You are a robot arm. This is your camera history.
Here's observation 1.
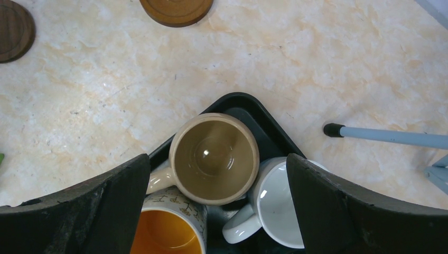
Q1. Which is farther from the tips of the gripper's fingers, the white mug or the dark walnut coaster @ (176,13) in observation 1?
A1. the dark walnut coaster

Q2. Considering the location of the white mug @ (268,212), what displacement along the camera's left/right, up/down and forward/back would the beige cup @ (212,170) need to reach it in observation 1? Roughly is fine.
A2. right 0.06 meters; down 0.03 meters; back 0.07 meters

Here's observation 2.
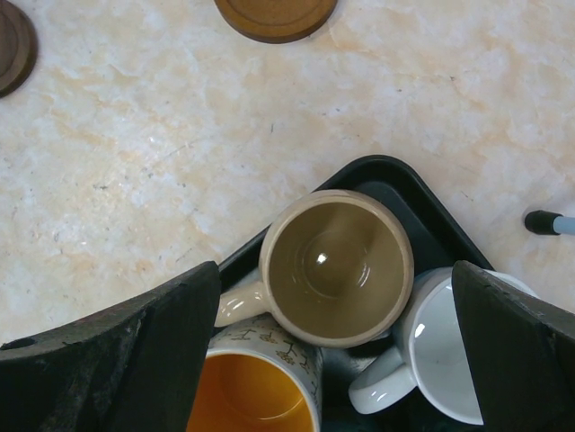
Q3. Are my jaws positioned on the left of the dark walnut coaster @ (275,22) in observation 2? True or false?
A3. false

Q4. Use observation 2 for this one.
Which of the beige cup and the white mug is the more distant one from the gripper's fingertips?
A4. the beige cup

